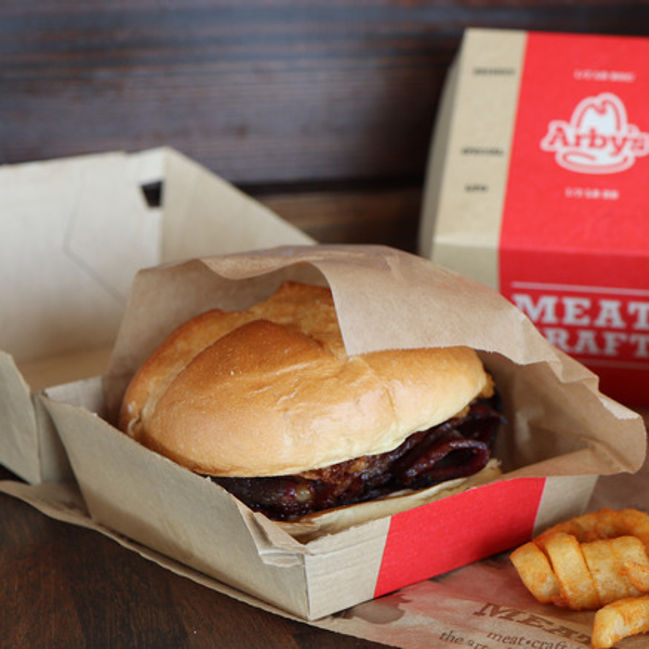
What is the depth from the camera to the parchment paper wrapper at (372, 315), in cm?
79.1
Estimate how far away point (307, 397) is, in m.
0.794
